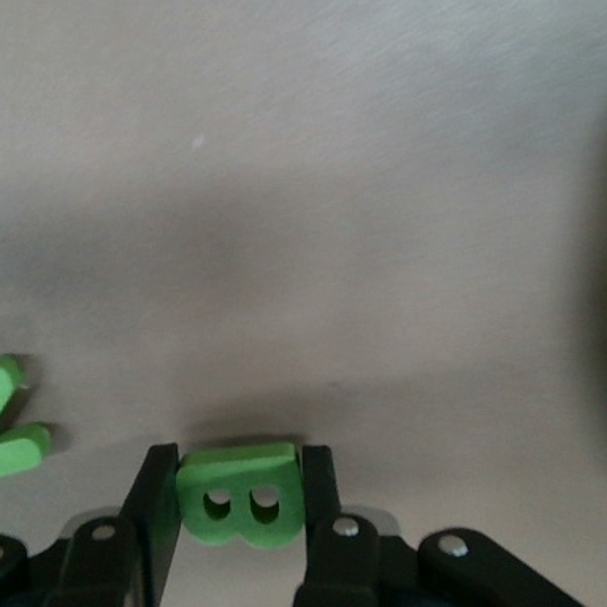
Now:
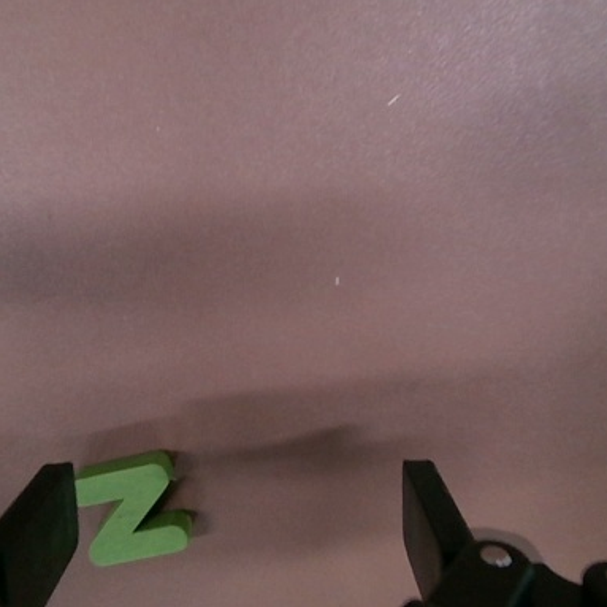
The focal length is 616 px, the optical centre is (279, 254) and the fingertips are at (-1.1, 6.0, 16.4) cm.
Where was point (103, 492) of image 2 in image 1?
out of view
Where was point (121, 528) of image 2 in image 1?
out of view
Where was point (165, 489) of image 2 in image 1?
[10, 397]
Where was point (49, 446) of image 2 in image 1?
out of view
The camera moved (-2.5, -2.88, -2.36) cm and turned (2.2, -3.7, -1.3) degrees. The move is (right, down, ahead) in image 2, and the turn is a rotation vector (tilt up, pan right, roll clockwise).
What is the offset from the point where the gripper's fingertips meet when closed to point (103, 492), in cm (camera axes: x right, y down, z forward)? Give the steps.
Same point in image 1: out of view, so can't triangulate
Estimated depth ≈ 18.2 cm
Right of the camera = (x − centre x) × depth ÷ focal length = (103 − 279) × 18.2 ÷ 616 = -5.2 cm
Down from the camera = (y − centre y) × depth ÷ focal length = (492 − 254) × 18.2 ÷ 616 = 7.0 cm
From the fingertips = (right, down, depth) − fingertips = (-5.2, 7.0, 18.2) − (-1.1, 6.0, 16.4) = (-4.1, 1.0, 1.8) cm
Is that point where the fingertips would close? no
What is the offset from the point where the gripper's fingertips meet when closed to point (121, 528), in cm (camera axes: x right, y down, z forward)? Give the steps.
Same point in image 1: out of view, so can't triangulate
Estimated depth ≈ 18.4 cm
Right of the camera = (x − centre x) × depth ÷ focal length = (121 − 279) × 18.4 ÷ 616 = -4.7 cm
Down from the camera = (y − centre y) × depth ÷ focal length = (528 − 254) × 18.4 ÷ 616 = 8.2 cm
From the fingertips = (right, down, depth) − fingertips = (-4.7, 8.2, 18.4) − (-1.1, 6.0, 16.4) = (-3.6, 2.2, 2.0) cm
Is that point where the fingertips would close? no
